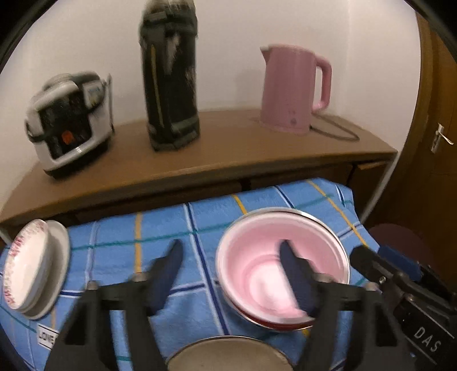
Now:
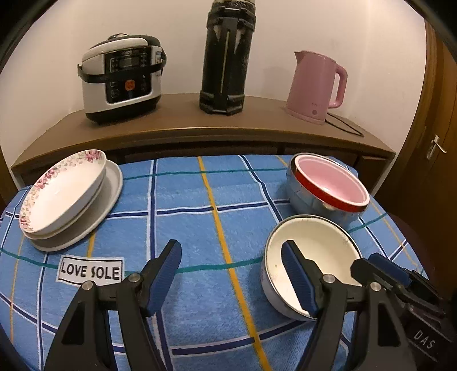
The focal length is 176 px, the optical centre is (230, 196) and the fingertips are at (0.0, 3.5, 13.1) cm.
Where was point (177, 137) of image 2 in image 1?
[115, 194]
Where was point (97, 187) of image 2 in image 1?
[47, 263]
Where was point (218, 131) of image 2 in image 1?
[154, 183]
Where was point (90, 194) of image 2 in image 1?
[42, 271]
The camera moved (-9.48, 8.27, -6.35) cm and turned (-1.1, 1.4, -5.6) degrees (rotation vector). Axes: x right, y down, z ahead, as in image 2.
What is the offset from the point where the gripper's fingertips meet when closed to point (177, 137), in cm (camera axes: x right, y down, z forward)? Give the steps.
Match in image 1: (115, 194)
Lens distortion: too large to triangulate
Depth ~ 30.0 cm
Right of the camera ~ -9.6 cm
Down from the camera ~ -10.7 cm
Offset = (right, down, depth) - fingertips = (-9.6, -10.7, 30.0) - (0.0, 3.5, 13.1) = (-9.6, -14.2, 16.9) cm
Would the fingertips close on that exact spot? no
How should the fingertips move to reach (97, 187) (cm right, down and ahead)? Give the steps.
Match in image 1: (47, 263)
Lens distortion: too large to triangulate
Depth ~ 16.9 cm
Right of the camera ~ -16.1 cm
Down from the camera ~ -1.1 cm
Offset = (right, down, depth) - fingertips = (-16.1, -1.1, 16.9) - (0.0, 3.5, 13.1) = (-16.1, -4.6, 3.8) cm
Would the fingertips close on that exact spot? no
